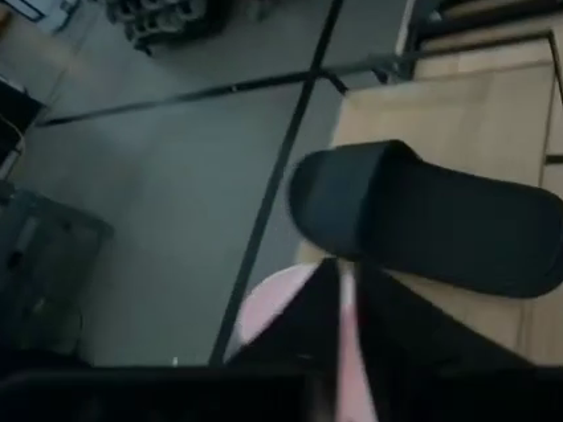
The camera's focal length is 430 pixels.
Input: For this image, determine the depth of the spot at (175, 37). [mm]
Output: ~3117 mm.
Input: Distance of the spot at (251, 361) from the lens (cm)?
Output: ~5.9 cm.
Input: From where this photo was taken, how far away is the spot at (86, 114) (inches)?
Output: ~142.7 in.
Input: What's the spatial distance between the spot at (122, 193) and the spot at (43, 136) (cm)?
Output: ~183.8 cm.
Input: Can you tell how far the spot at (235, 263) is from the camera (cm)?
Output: ~188.7 cm.
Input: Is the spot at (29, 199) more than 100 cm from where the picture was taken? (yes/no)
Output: Yes.
